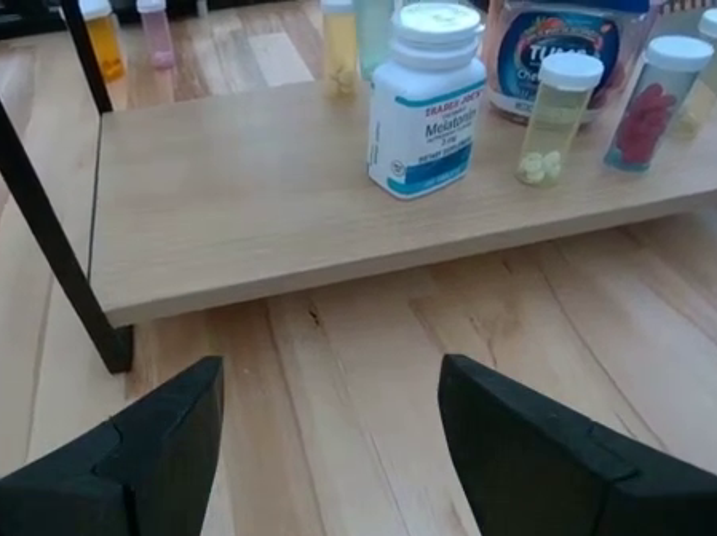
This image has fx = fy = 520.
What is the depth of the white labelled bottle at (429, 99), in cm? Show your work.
True size ≈ 5.3 cm
Edge pixels: (371, 95), (480, 104)
Size in the image = sqrt((480 - 371)^2 + (104 - 95)^2) = 109 px
Depth = focal length * true size / size in the image = 520 * 5.3 / 109 = 25.3 cm
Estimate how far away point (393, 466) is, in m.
0.221
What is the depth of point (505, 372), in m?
0.250
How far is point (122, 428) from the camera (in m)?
0.072
